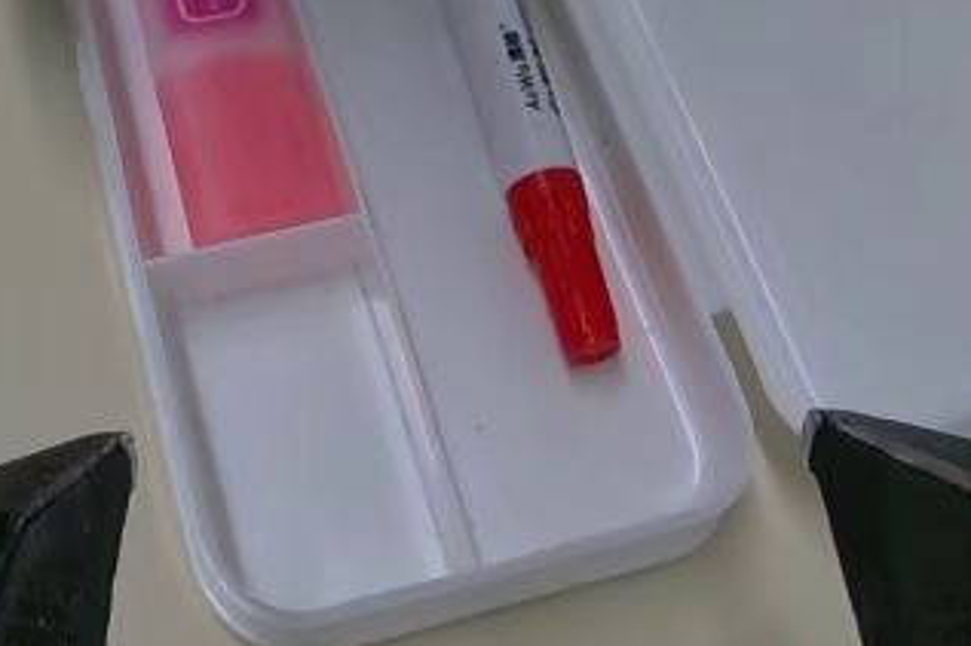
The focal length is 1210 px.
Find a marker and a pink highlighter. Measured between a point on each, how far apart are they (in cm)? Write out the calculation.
Marker: at (500, 53), depth ≈ 21.0 cm
Pink highlighter: at (246, 130), depth ≈ 20.0 cm
Offset across the image ≈ 4.6 cm
Depth offset = 21.0 - 20.0 = 1.0 cm
Distance = √(offset across the image² + depth offset²) = √(4.6² + 1.0²) = 4.7 cm
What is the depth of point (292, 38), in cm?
20.8
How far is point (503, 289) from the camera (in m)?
0.204
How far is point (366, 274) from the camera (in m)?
0.201
